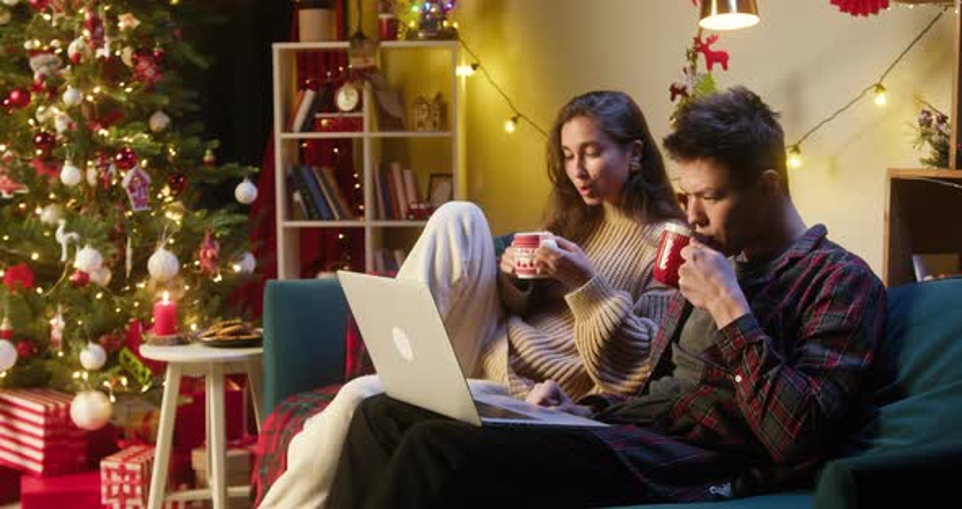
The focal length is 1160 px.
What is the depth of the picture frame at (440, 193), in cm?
432.0
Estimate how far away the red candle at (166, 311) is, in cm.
323.6
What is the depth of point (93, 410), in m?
3.42
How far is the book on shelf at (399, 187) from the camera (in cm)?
428.9
